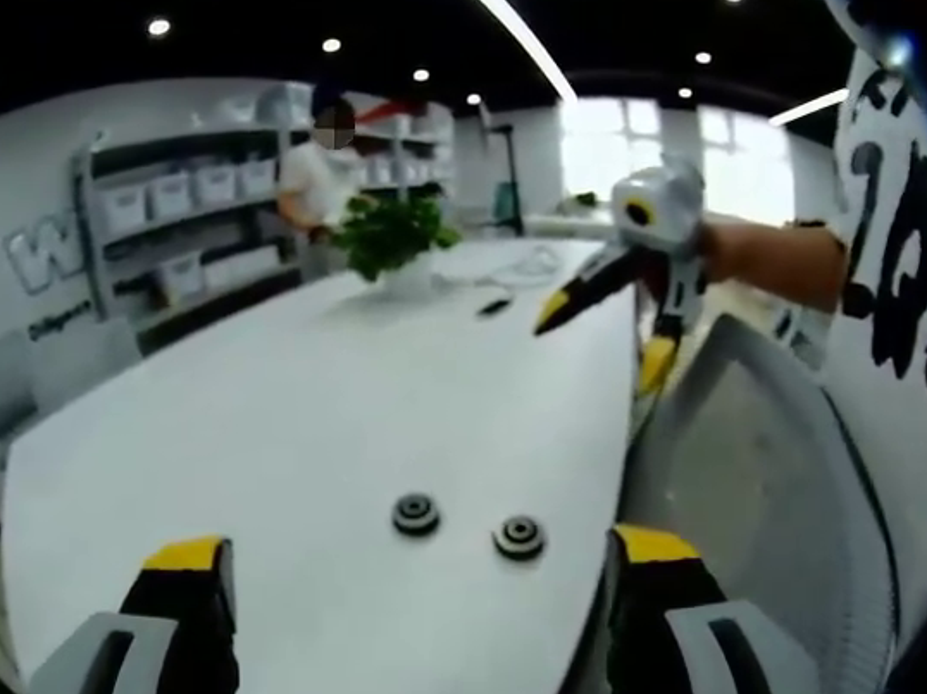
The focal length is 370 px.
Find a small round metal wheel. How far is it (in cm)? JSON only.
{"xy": [414, 514], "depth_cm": 31.3}
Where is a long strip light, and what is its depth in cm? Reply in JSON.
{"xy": [555, 74], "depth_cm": 314.0}
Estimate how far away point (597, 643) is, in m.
0.197
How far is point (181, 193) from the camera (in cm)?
172.1
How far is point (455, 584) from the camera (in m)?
0.259
